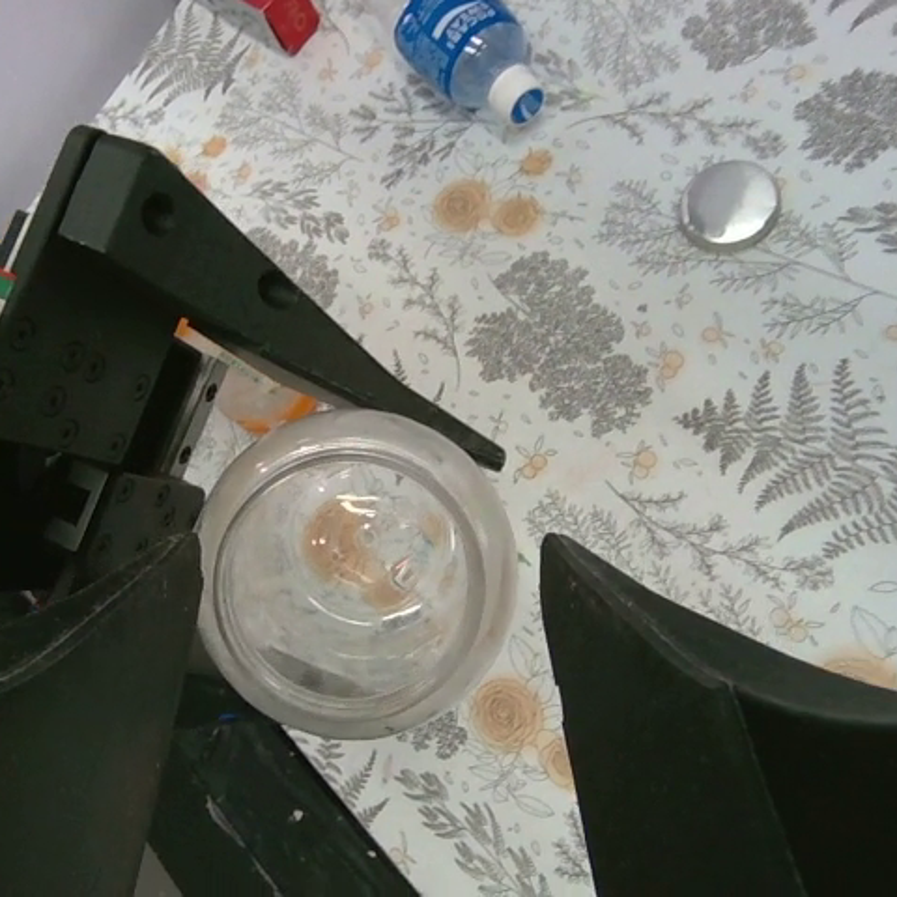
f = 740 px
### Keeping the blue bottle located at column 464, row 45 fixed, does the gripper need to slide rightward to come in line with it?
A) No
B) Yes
B)

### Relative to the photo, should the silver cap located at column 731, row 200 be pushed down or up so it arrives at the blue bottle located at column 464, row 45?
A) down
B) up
B)

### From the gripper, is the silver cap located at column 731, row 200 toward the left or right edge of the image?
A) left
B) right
B)

